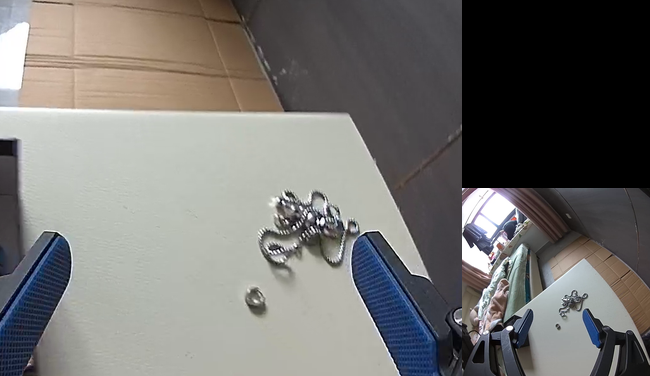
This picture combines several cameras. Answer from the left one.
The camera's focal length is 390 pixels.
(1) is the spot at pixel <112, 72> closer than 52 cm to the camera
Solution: no
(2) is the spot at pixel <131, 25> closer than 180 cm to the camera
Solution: yes
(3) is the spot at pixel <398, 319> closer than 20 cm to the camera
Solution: yes
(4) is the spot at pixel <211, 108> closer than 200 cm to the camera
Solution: yes
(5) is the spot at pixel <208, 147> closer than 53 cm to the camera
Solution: yes
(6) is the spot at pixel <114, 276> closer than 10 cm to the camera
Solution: no
